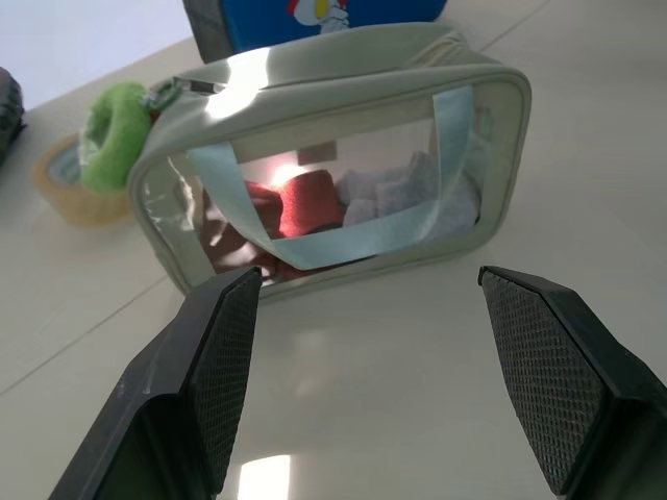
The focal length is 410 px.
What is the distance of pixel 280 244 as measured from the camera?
275 millimetres

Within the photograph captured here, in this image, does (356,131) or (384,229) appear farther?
(384,229)

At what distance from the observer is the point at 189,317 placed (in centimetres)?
7.1

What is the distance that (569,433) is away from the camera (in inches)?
2.65

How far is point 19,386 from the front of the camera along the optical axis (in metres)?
0.284

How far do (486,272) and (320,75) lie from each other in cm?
19.7

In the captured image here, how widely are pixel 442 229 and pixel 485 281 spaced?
0.211m

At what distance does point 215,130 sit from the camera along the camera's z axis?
0.720 ft

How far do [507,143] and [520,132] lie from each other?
0.033 ft

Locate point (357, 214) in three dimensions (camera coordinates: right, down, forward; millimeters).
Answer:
(18, -28, 308)

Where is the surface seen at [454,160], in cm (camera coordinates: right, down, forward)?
(7.4, -5.6, 25.0)

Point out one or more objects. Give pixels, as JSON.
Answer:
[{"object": "tape roll", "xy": [76, 190]}]

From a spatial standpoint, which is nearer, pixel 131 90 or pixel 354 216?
pixel 131 90

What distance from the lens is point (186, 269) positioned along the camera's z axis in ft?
0.946

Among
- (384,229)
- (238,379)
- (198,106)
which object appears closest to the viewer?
(238,379)

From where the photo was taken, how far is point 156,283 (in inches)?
13.32

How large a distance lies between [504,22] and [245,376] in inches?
26.36

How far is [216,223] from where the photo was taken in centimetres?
26.5
